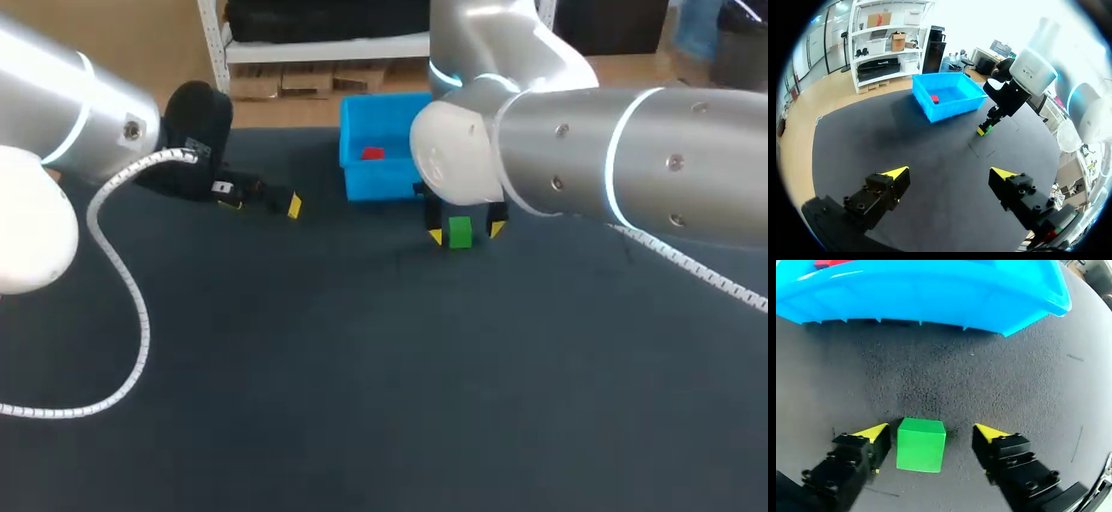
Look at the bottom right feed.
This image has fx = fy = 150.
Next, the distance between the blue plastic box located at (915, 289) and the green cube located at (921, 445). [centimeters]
Estimated: 8.5cm.
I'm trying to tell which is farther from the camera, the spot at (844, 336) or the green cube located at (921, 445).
the spot at (844, 336)
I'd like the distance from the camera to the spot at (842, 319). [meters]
0.096m or so.
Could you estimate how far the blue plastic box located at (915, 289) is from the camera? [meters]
About 0.058m.
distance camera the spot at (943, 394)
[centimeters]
Estimated at 11.2cm.
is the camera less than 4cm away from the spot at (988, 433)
no
